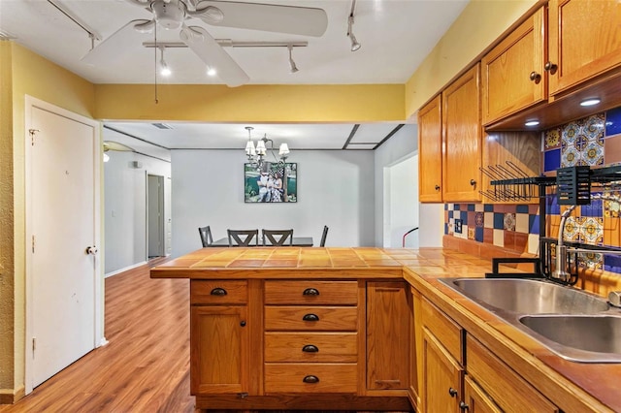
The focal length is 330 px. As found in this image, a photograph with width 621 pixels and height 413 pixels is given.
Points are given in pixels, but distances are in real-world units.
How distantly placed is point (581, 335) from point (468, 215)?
1.37m

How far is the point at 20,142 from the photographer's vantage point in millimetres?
2160

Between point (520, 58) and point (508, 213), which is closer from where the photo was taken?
point (520, 58)

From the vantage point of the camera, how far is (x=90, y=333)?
9.13ft

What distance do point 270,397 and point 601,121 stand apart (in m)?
2.18

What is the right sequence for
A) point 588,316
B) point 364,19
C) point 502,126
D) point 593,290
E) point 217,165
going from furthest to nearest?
point 217,165
point 364,19
point 502,126
point 593,290
point 588,316

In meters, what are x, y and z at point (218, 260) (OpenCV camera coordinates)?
(-0.60, 0.35, 2.14)

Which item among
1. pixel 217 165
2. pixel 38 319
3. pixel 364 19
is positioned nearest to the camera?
pixel 364 19

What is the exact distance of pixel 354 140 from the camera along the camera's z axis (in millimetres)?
5332

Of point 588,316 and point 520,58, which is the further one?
point 520,58

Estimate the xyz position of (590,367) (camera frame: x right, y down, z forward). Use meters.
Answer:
(0.65, 0.37, 0.75)

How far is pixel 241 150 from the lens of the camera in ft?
20.3

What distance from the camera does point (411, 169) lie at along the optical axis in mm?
5738

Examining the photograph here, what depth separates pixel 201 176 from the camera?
6215 millimetres

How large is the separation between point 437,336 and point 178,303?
11.6 ft

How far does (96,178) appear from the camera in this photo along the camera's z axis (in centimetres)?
284

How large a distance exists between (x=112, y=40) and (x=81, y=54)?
3.67ft

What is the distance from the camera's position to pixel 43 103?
2.31m

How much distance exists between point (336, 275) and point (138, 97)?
7.73ft

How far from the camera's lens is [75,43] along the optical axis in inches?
84.7

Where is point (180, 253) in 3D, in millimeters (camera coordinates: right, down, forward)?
(-2471, 898, 6227)

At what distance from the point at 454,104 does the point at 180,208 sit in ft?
17.8
